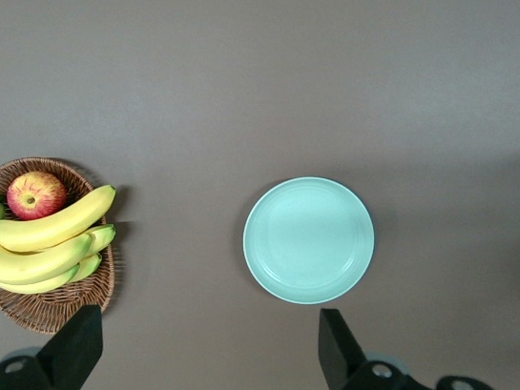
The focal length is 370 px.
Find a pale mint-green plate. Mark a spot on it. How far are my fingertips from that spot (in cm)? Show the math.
Where the fingertips would meet: at (211, 328), depth: about 16.4 cm
Pale mint-green plate: at (309, 228), depth: about 58.1 cm
Ahead = object depth - fingertip depth = 58.1 - 16.4 = 41.7 cm
Right of the fingertips: about 12.8 cm
Down from the fingertips: about -0.1 cm
Distance = sqrt(ahead^2 + right^2 + down^2) = sqrt(41.7^2 + 12.8^2 + (-0.1)^2) = 43.6 cm
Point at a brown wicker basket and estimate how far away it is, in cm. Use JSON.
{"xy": [42, 313], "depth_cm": 59.1}
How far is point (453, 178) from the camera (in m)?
0.572
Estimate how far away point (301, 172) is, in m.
0.574
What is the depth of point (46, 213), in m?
0.517
